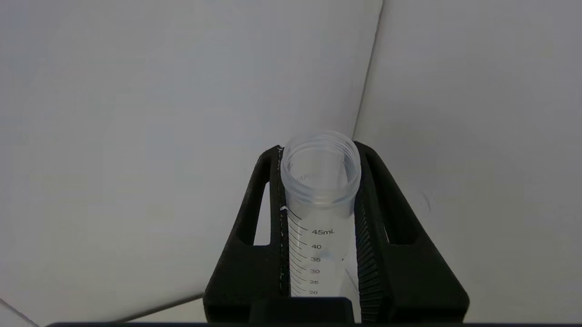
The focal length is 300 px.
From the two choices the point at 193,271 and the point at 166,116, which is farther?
the point at 193,271

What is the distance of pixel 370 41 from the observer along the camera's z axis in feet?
0.931

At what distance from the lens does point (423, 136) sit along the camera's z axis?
0.257 meters

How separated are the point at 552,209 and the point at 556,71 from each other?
3.09 inches

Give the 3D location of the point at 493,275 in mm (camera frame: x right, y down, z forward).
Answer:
(147, 80, 216)

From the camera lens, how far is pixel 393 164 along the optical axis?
0.981 ft

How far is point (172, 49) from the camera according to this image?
0.718 ft

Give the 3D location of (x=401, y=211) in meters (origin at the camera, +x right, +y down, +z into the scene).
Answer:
(0.046, 0.019, 0.125)

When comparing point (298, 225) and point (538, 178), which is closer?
point (298, 225)

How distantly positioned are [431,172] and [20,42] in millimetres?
309

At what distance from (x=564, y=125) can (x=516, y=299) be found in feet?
0.399

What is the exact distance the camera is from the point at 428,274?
0.320ft

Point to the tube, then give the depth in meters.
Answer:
[318,218], 0.146 meters

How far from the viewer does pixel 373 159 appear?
0.153m

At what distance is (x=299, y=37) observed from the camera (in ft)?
0.827

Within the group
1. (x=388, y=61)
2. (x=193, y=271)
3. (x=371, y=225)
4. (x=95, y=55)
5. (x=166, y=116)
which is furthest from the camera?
(x=193, y=271)

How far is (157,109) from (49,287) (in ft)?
0.809

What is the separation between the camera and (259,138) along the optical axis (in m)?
0.301
